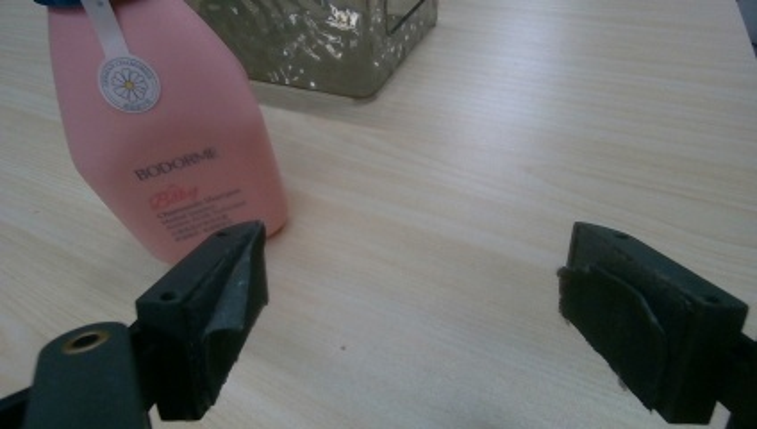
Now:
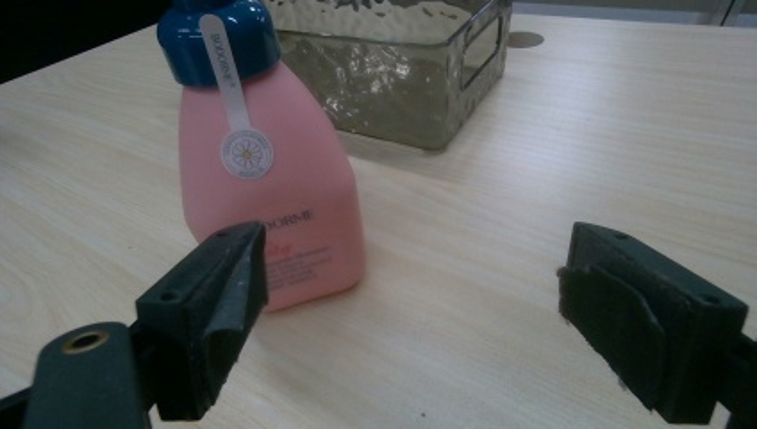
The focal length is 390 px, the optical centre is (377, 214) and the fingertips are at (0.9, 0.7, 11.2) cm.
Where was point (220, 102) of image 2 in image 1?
[89, 25]
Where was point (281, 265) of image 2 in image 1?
[191, 210]
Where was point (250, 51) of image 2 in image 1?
out of view
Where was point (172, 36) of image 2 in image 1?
out of view
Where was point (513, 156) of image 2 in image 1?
[444, 102]
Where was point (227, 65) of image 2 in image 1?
out of view
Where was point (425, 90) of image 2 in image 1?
[349, 38]
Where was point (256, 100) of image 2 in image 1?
[131, 23]
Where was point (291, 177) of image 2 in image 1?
[185, 111]
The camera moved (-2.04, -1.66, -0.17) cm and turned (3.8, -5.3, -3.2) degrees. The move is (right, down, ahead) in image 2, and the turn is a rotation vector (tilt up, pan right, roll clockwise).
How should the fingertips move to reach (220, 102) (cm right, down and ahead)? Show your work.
Match in image 1: (89, 25)
Lens distortion: small
Corrected for the turn = (89, 25) rotated by (-3.8, 5.3, 3.2) degrees = (158, 53)
Parallax in x = 158 - 220 = -62 px
Pixels from centre = 158 - 377 = -219 px
Depth = (focal length * move right - pixels from centre * move ahead) / parallax = (390 * (-2.04) - (-219) * (-0.17)) / (-62) = (-795.6 - 37.23) / (-62) = -832.83 / (-62) = 13.4 cm
Right of the camera = (x - centre x) * depth / focal length = (220 - 377) * 13.4 / 390 = -5.4 cm
Down from the camera = (y - centre y) * depth / focal length = (102 - 214) * 13.4 / 390 = -3.8 cm
Offset = (right, down, depth) - fingertips = (-5.4, -3.8, 13.4) - (0.9, 0.7, 11.2) = (-6.3, -4.5, 2.2) cm
Would closing now pinch that exact spot? no
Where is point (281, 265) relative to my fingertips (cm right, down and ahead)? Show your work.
Match in image 1: (191, 210)
Lens distortion: small
Corrected for the turn = (191, 210) rotated by (-3.8, 5.3, 3.2) degrees = (233, 227)
Parallax in x = 233 - 281 = -48 px
Pixels from centre = 233 - 377 = -144 px
Depth = (focal length * move right - pixels from centre * move ahead) / parallax = (390 * (-2.04) - (-144) * (-0.17)) / (-48) = (-795.6 - 24.48) / (-48) = -820.08 / (-48) = 17.1 cm
Right of the camera = (x - centre x) * depth / focal length = (281 - 377) * 17.1 / 390 = -4.2 cm
Down from the camera = (y - centre y) * depth / focal length = (265 - 214) * 17.1 / 390 = 2.2 cm
Offset = (right, down, depth) - fingertips = (-4.2, 2.2, 17.1) - (0.9, 0.7, 11.2) = (-5.1, 1.5, 5.9) cm
Would closing now pinch that exact spot? no
